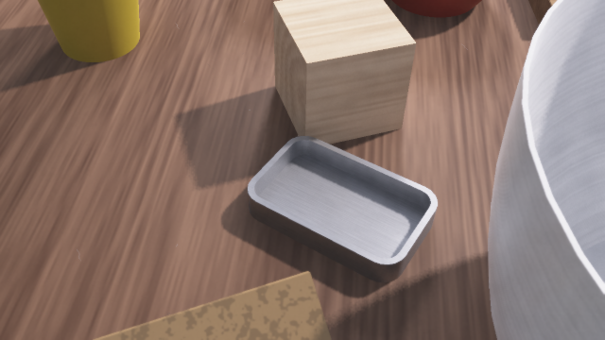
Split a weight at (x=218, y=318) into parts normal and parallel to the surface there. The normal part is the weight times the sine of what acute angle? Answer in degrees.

approx. 58°

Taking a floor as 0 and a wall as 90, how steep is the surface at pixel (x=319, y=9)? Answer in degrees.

approx. 0°

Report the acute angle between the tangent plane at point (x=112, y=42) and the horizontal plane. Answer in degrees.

approx. 82°

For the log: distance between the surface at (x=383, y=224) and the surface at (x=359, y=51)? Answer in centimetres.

approx. 8.6 cm

